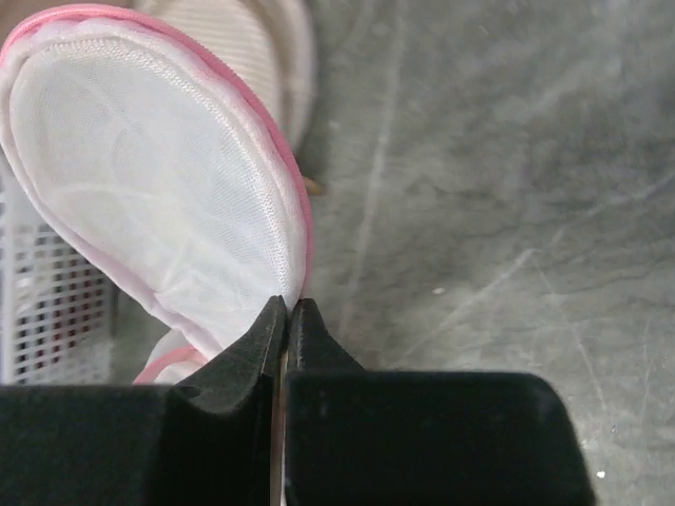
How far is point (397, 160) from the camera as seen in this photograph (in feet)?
0.767

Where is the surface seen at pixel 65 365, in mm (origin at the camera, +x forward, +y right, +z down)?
(382, -236, 97)

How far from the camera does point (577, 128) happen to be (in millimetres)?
183

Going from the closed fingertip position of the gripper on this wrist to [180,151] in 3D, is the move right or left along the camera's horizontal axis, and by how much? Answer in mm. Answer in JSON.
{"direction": "left", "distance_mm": 34}

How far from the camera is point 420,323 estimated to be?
0.230 m

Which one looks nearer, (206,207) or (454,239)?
(206,207)

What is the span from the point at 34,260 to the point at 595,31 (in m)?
0.378

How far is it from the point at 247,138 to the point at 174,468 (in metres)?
0.094

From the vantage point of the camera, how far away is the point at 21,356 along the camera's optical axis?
13.46 inches

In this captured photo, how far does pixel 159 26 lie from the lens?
11.2 centimetres

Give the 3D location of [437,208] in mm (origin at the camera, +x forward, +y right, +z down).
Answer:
(221, 47, -21)

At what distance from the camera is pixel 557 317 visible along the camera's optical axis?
0.628 feet

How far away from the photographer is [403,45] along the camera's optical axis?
22.8cm

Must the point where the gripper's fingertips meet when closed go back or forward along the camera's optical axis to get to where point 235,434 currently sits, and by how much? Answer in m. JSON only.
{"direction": "back", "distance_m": 0.103}

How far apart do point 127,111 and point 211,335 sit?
108mm

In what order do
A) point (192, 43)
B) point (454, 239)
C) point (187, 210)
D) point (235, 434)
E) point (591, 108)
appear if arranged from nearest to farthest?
point (235, 434)
point (192, 43)
point (187, 210)
point (591, 108)
point (454, 239)

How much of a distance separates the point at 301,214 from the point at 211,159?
32mm

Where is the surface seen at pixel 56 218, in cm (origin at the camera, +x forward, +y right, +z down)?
(18.7, -12.0, -1.5)

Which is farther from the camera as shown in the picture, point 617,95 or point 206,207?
point 617,95

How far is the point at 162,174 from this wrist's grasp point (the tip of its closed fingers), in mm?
63

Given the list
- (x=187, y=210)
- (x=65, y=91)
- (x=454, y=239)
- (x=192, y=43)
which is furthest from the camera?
(x=454, y=239)

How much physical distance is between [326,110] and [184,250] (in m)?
0.128

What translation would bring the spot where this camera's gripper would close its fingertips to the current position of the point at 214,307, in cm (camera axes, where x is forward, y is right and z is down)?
(4.1, -3.8, 0.5)

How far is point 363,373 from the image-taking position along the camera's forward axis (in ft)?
0.114

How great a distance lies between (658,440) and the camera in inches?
6.79

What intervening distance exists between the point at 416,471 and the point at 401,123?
0.714ft

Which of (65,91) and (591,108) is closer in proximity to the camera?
(65,91)
